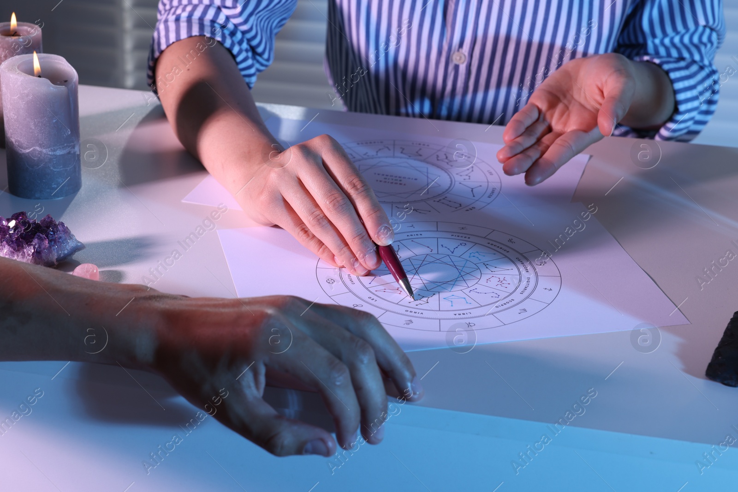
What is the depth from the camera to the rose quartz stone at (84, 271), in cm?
62.8
